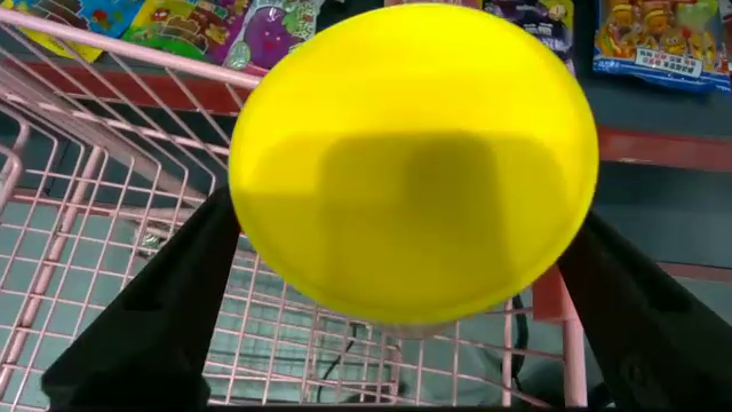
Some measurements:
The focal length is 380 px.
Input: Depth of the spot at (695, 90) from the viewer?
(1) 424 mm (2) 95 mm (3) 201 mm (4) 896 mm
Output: (1) 424 mm
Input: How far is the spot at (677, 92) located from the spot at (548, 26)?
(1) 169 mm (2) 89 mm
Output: (1) 169 mm
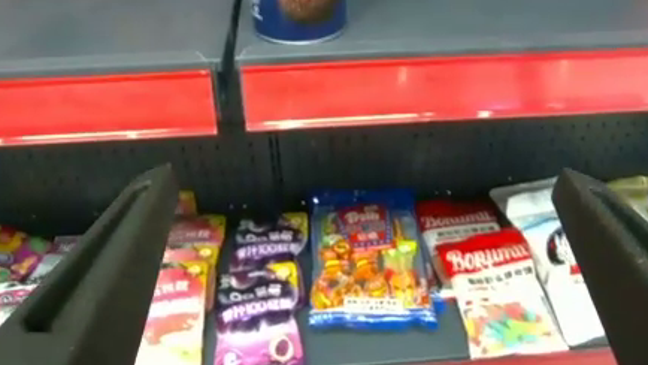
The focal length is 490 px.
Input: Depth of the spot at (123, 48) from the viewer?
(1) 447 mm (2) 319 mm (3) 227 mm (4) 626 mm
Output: (2) 319 mm
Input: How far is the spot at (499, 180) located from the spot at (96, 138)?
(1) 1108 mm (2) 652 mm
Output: (2) 652 mm
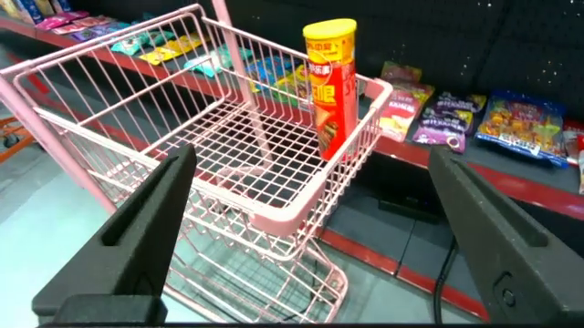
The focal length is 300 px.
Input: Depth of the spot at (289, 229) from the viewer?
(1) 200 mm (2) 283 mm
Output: (2) 283 mm
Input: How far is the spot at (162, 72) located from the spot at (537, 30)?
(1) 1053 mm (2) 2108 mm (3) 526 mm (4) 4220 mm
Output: (1) 1053 mm
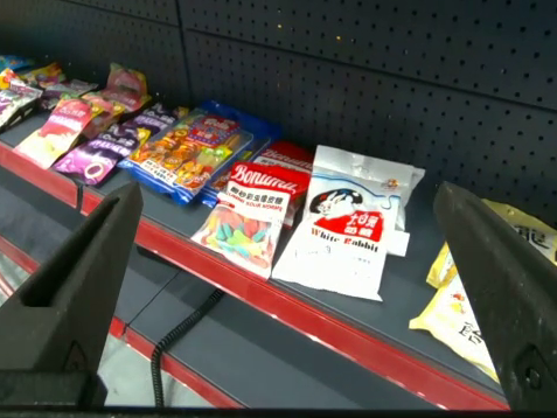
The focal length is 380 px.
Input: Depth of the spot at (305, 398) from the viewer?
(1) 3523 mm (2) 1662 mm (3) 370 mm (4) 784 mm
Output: (4) 784 mm
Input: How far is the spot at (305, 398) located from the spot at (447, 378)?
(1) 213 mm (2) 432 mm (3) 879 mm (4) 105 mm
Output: (2) 432 mm
